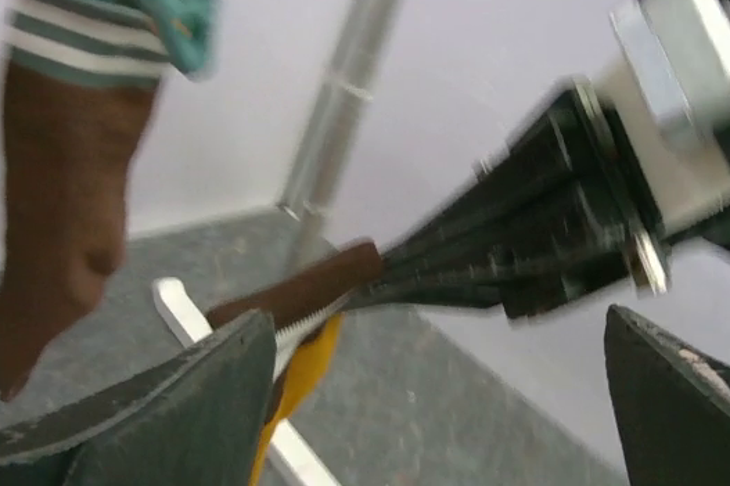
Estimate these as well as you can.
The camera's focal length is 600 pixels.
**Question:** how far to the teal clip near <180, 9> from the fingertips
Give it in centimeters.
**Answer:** 12.6 centimeters

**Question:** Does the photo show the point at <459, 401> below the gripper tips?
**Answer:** yes

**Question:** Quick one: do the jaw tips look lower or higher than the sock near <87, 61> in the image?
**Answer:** lower

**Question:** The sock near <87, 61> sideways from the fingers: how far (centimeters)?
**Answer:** left 17.3 centimeters

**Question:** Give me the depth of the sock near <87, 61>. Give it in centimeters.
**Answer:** 29.3 centimeters

